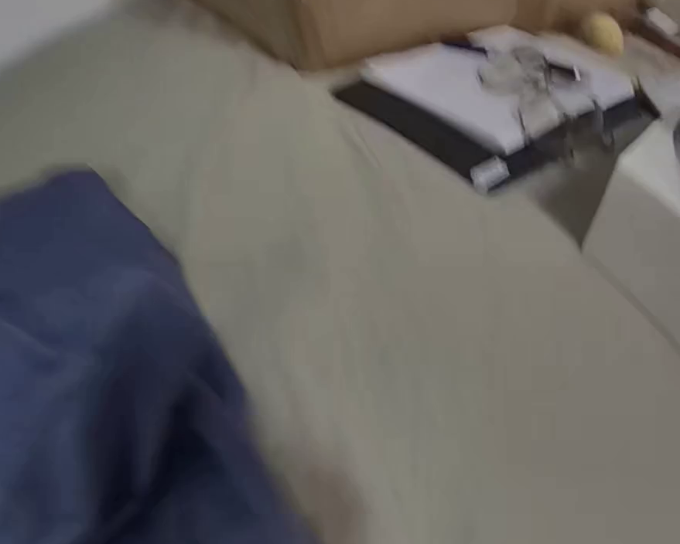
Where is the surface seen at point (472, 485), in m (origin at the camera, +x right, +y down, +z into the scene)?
(0.058, 0.080, 0.163)

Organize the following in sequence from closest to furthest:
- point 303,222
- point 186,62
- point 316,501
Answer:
point 316,501
point 303,222
point 186,62

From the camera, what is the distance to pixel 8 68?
1.931ft

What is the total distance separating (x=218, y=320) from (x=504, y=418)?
14.2 cm

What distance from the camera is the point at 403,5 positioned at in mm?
363

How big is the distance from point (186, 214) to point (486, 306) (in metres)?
0.181

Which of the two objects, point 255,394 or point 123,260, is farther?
point 123,260

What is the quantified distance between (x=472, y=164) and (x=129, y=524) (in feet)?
0.889

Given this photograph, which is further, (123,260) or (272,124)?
(272,124)

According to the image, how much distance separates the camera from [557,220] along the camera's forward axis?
0.253 meters

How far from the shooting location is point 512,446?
0.566 feet

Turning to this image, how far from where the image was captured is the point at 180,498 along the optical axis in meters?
0.147

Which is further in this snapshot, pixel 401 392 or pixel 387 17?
pixel 387 17

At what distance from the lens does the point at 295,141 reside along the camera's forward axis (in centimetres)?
30.7

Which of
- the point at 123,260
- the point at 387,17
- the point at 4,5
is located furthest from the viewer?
the point at 4,5

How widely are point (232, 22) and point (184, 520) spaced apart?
1.737ft

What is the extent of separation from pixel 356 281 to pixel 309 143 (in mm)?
124

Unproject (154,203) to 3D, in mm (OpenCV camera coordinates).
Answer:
(-119, -49, 275)

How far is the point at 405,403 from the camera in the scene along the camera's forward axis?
0.185 m

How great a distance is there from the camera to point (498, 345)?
20.2 centimetres

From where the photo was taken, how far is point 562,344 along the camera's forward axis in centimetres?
20.2

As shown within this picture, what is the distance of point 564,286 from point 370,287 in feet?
0.346

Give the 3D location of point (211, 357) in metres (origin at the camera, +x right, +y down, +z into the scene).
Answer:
(-0.057, 0.038, 0.190)
